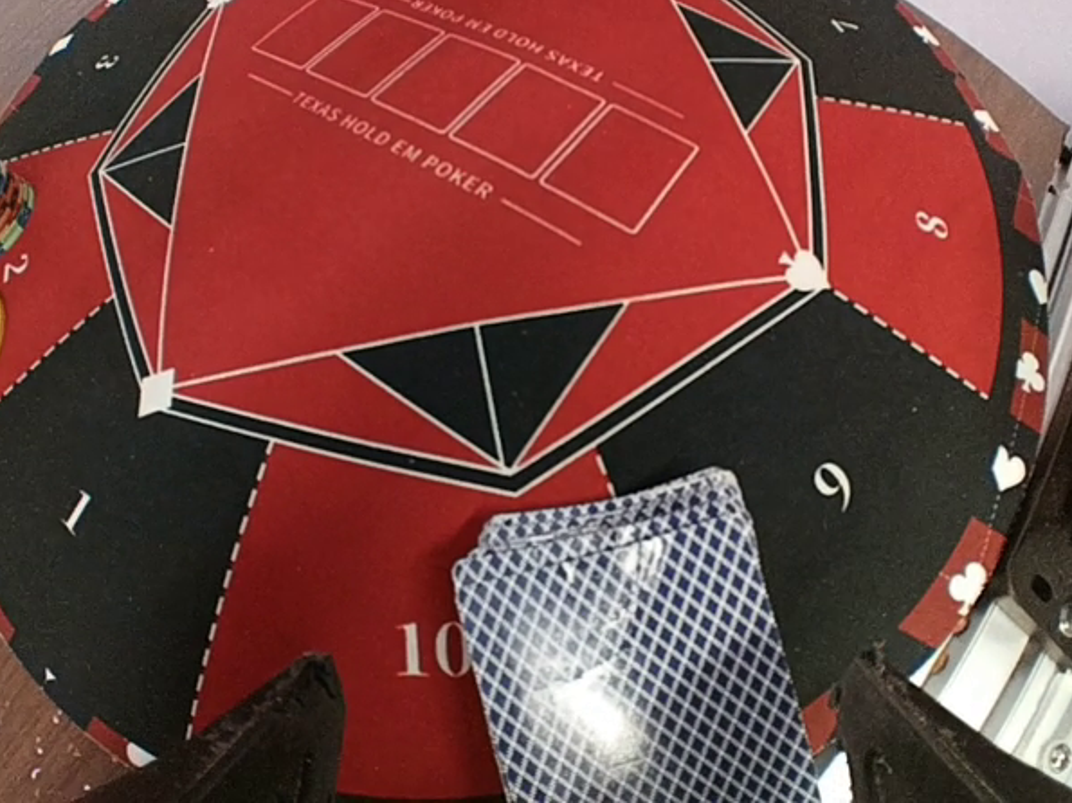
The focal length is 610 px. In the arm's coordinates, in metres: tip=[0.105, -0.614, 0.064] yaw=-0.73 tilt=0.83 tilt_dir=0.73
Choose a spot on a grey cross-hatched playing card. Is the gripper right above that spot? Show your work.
Grey cross-hatched playing card: at (633, 677)
Spot straight below the gripper: (581, 687)
Gap right in the picture ≈ 0.009 m
Gap up in the picture ≈ 0.002 m
Picture right, in the arm's axes = (cos(yaw), sin(yaw)) = (cos(-0.73), sin(-0.73)) = (0.745, -0.667)
Picture up, in the arm's axes = (-sin(yaw), cos(yaw)) = (0.667, 0.745)
Move = gap right × picture right + gap up × picture up = 0.009 × (0.745, -0.667) + 0.002 × (0.667, 0.745) = (0.008, -0.005) m
Target = tip + move = (0.105, -0.614) + (0.008, -0.005) = (0.113, -0.619) m
Length of the move = √(0.008² + (-0.005)²) = 0.009 m
Lined up (within 0.02 m)? 0.009 < 0.02, so yes
